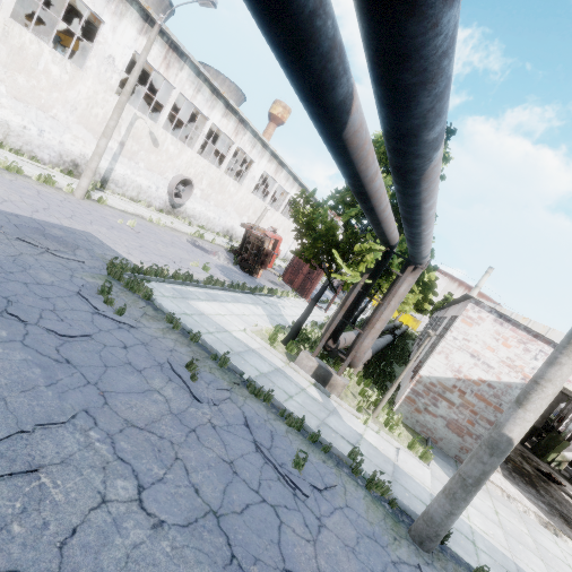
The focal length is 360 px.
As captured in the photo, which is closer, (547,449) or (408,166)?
(408,166)

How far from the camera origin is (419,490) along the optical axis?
8.79m

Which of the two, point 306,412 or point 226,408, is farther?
point 306,412

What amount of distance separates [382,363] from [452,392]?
9.24m

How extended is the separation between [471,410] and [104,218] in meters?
16.7

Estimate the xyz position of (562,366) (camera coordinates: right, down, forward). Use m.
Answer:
(4.48, 1.33, 6.13)

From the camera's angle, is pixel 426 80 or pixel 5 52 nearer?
pixel 426 80

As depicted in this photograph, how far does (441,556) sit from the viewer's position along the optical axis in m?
6.61

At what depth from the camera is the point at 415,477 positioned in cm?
930

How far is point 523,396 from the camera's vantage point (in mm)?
6335

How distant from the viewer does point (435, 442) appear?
504 inches

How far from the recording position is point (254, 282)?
2319 centimetres

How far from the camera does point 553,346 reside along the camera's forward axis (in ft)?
39.1

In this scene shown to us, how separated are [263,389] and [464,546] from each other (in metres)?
5.22

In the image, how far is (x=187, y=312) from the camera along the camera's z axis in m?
11.0

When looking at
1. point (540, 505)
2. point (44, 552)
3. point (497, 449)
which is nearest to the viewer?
point (44, 552)

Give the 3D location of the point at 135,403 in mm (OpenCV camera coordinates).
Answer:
(-2475, 1915, 5706)

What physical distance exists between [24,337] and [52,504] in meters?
3.14

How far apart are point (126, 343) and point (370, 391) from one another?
927 cm

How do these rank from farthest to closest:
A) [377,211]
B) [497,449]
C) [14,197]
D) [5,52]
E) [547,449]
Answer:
[547,449] > [5,52] > [14,197] > [377,211] > [497,449]

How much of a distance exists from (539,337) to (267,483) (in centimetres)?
1063

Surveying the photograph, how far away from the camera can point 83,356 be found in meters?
6.03

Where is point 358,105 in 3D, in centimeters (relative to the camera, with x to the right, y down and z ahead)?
(81, -204, 424)
